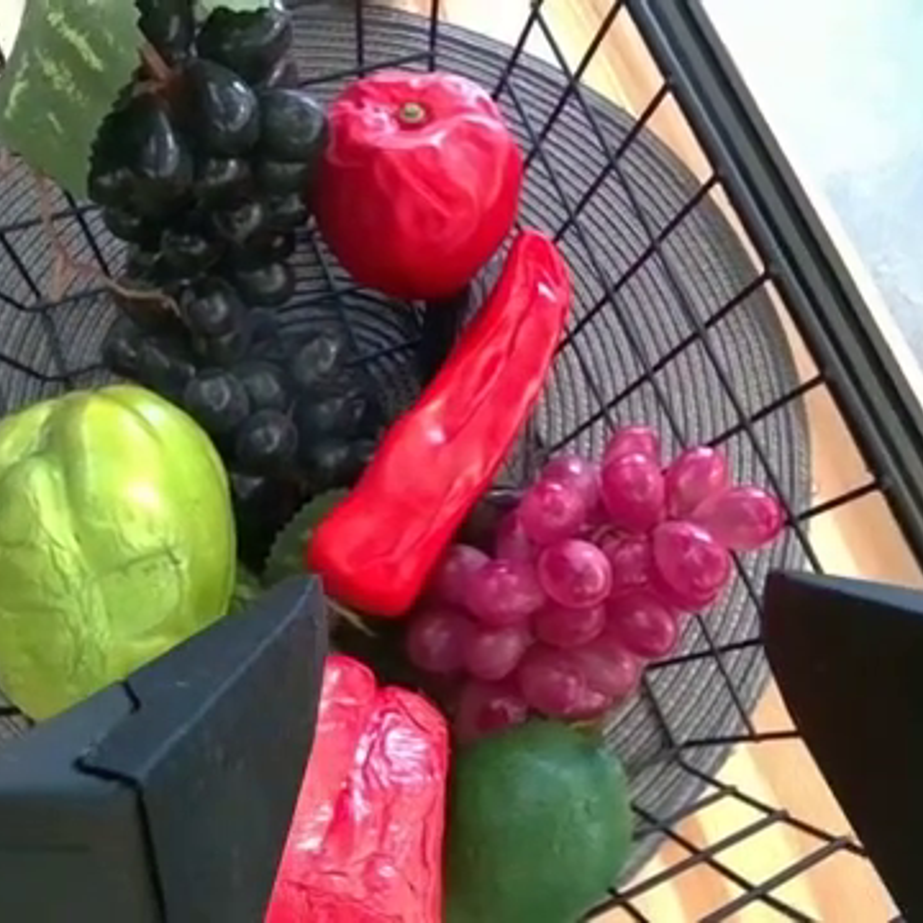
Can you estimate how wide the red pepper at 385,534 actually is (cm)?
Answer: Roughly 2.9 centimetres
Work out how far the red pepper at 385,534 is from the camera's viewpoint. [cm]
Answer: Roughly 21.7 centimetres
